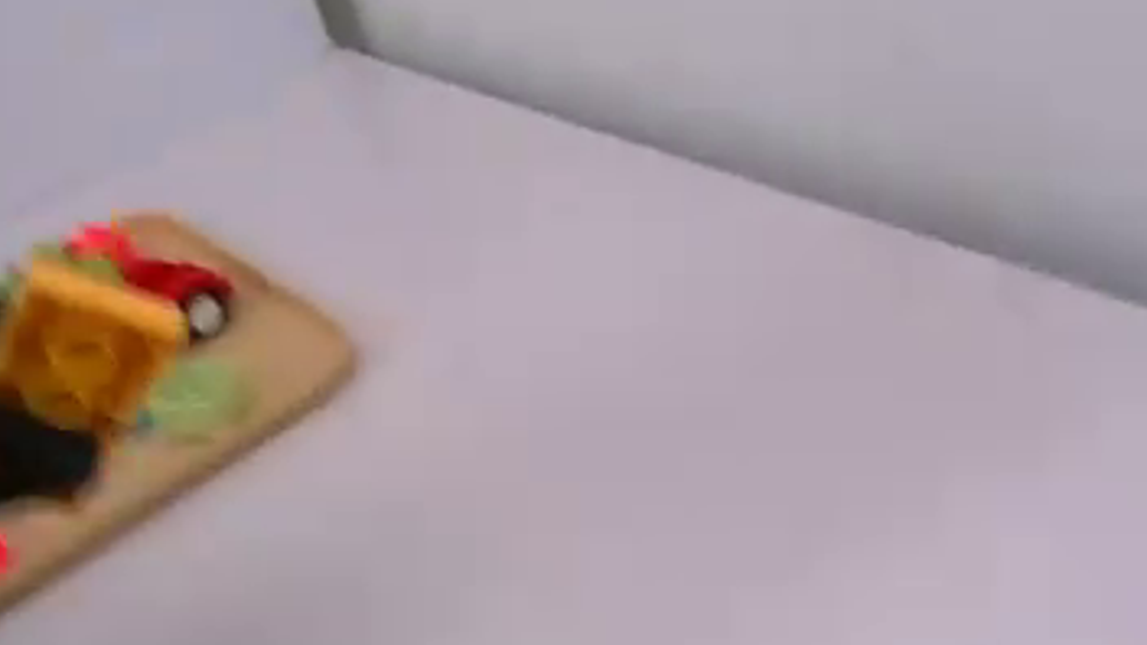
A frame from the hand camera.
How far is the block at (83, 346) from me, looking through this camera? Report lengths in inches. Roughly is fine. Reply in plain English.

Measured from the camera, the block at (83, 346) is 10 in away.

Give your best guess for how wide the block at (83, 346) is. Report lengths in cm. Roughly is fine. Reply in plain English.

The width of the block at (83, 346) is 3 cm.

